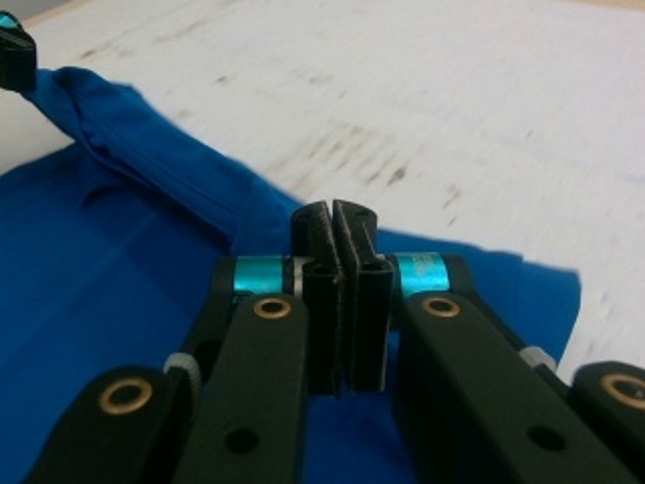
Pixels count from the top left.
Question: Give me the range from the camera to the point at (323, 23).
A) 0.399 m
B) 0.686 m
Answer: A) 0.399 m

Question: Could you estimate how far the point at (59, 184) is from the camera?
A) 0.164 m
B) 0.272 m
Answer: B) 0.272 m

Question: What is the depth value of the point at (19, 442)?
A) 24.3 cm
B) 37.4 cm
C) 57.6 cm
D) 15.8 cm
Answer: D) 15.8 cm

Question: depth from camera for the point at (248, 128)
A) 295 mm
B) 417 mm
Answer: A) 295 mm

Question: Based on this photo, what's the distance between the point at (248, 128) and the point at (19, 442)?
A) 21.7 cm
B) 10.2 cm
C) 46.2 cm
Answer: A) 21.7 cm

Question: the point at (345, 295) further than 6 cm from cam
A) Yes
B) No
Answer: A) Yes

